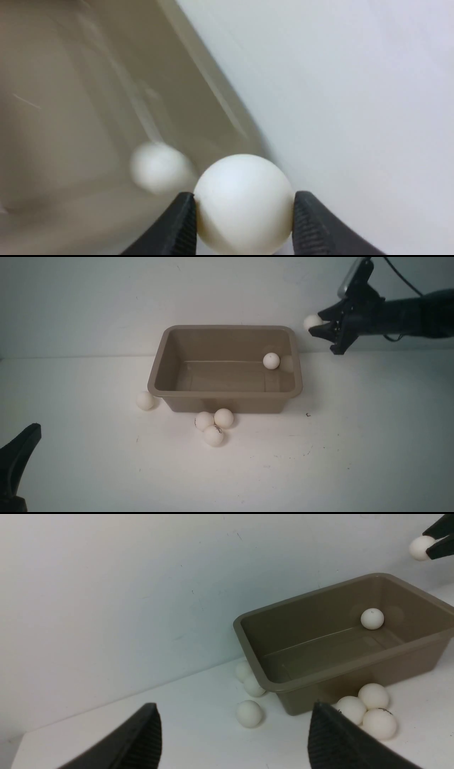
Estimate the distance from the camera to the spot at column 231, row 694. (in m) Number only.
0.597
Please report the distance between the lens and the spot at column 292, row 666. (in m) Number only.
0.606
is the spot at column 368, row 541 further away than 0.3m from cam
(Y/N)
Y
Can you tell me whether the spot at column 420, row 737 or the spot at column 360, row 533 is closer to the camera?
spot at column 420, row 737
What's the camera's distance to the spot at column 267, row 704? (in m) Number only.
0.549
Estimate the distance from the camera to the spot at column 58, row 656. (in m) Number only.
0.573
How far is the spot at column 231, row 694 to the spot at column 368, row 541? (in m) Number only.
0.389
